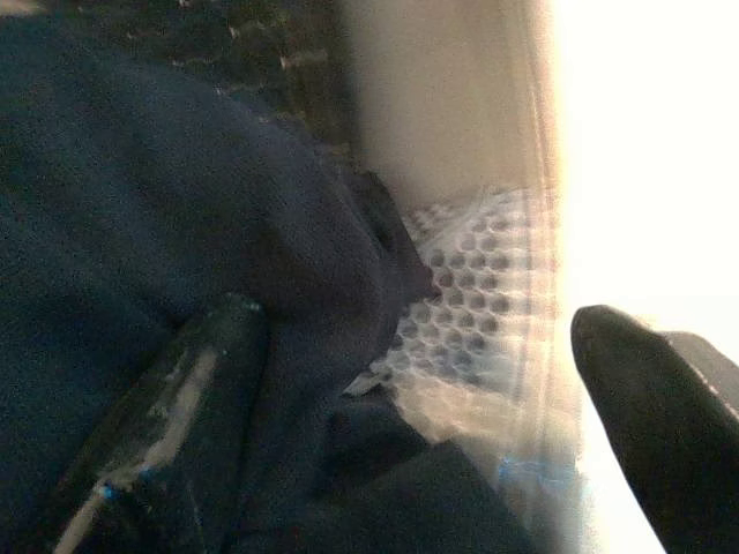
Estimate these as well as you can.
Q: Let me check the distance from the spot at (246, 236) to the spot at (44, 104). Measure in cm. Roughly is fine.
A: My estimate is 4 centimeters.
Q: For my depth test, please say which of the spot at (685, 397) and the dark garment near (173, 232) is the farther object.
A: My answer is the dark garment near (173, 232).
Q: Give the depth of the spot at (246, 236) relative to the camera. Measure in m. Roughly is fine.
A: Depth: 0.09 meters.
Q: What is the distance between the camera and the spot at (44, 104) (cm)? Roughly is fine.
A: 8 centimeters.
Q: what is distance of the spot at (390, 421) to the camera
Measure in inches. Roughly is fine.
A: 4 inches from the camera.
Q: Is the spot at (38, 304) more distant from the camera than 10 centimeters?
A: no
